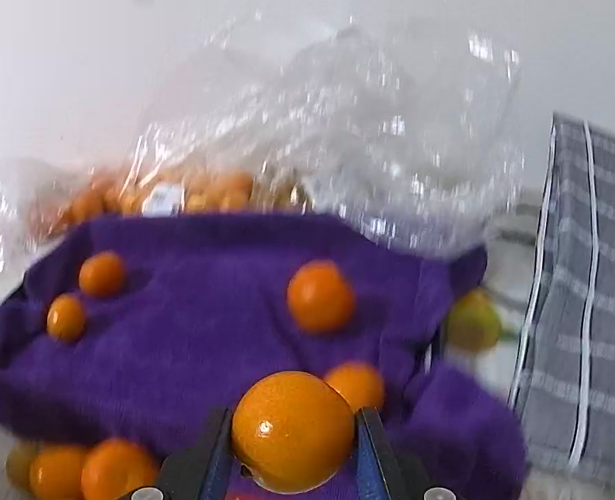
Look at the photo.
<question>Let me know the depth of the point at x=354, y=314. Measure in mm. Leave out the unit.</question>
<answer>269</answer>
<question>Give the depth of the point at x=368, y=212 relative to the camera. Measure in mm. Leave out the unit.</question>
<answer>313</answer>
<question>please estimate depth for the point at x=255, y=430
Measure in mm. Leave out the unit.</question>
<answer>98</answer>
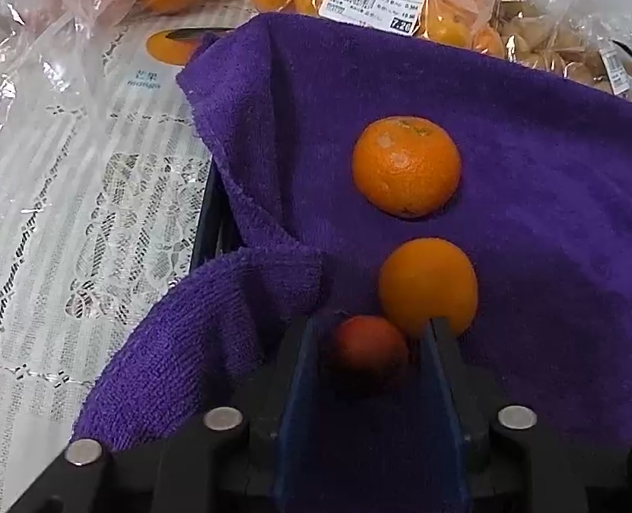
<question>Let me know the depth of the point at x=90, y=414. Measure in mm. Leave out the unit.</question>
<answer>96</answer>
<question>Give the depth of the point at x=325, y=147 relative to the camera. Measure in mm. Leave out the unit.</question>
<answer>195</answer>
<question>please estimate depth for the point at x=508, y=432
Measure in mm. Leave out the unit.</question>
<answer>73</answer>
